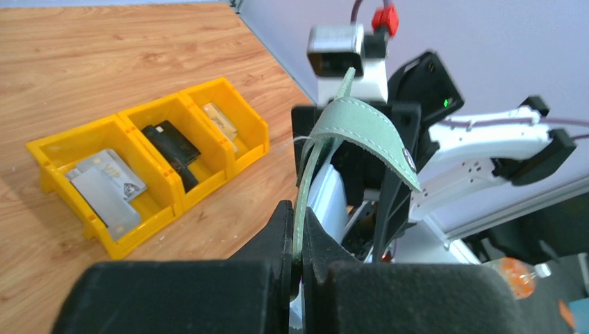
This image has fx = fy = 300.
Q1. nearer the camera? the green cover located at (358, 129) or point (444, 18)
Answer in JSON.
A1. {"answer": "green cover located at (358, 129)"}

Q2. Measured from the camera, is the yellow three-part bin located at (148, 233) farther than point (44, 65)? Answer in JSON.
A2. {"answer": false}

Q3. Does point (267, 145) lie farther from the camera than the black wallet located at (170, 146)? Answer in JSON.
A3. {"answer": true}

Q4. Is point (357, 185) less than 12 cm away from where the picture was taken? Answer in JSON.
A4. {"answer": false}

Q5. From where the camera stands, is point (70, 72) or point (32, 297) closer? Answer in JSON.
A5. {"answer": "point (32, 297)"}

